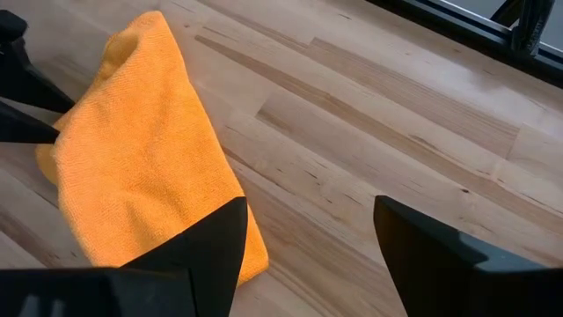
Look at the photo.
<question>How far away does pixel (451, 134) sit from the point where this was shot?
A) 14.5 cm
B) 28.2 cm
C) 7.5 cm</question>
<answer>B) 28.2 cm</answer>
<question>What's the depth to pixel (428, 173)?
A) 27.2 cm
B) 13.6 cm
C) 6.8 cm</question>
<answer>A) 27.2 cm</answer>
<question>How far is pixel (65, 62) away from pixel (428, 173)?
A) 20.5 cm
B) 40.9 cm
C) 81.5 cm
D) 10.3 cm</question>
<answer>B) 40.9 cm</answer>
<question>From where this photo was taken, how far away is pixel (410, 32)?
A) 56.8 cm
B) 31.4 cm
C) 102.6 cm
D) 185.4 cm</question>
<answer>B) 31.4 cm</answer>
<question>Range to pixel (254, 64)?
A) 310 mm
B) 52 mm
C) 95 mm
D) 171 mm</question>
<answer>A) 310 mm</answer>
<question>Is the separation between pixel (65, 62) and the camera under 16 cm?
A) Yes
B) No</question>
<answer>B) No</answer>
